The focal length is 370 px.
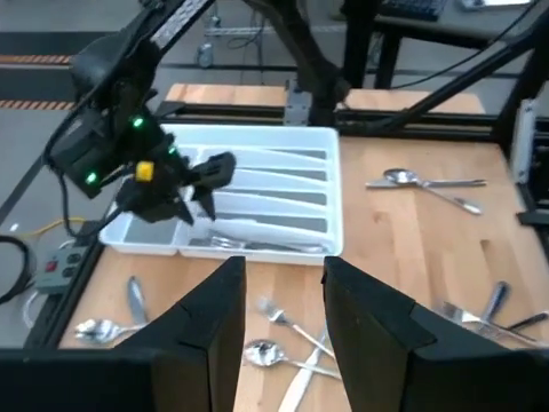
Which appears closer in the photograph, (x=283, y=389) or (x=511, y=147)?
(x=283, y=389)

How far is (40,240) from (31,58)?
1822 millimetres

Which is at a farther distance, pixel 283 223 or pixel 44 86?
pixel 44 86

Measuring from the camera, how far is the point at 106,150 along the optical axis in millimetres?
412

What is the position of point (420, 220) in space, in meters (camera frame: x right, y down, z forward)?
(0.250, 0.025, 0.652)

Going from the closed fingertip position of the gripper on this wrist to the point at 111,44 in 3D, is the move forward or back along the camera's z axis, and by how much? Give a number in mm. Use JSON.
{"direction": "forward", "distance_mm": 275}

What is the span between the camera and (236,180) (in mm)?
698

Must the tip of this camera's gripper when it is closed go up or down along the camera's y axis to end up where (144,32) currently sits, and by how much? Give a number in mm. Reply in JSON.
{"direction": "up", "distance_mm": 207}

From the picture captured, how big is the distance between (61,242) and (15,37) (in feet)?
7.72

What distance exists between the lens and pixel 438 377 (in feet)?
0.17

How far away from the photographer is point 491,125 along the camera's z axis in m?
0.78

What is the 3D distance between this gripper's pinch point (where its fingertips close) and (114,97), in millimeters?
352

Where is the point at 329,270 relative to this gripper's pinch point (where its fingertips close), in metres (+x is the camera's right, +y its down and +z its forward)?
(0.010, -0.003, -0.011)

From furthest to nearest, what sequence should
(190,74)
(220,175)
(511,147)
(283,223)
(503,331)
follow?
(190,74)
(511,147)
(283,223)
(503,331)
(220,175)

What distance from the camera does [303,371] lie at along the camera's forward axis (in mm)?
490

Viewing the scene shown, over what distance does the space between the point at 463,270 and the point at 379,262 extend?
0.13 meters

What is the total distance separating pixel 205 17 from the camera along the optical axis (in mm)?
2618

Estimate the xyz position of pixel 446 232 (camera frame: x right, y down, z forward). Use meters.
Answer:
(0.288, 0.045, 0.636)

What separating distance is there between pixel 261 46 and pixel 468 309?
7.975 feet

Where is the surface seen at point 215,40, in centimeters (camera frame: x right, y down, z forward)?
(-42.5, -118.2, 263.3)

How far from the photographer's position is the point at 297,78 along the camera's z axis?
713mm

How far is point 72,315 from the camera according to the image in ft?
1.79

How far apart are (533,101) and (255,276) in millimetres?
591

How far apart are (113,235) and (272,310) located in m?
0.29

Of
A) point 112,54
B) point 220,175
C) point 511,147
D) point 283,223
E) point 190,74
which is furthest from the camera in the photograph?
point 190,74

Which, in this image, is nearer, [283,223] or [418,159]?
[283,223]

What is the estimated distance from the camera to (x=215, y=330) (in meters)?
0.06
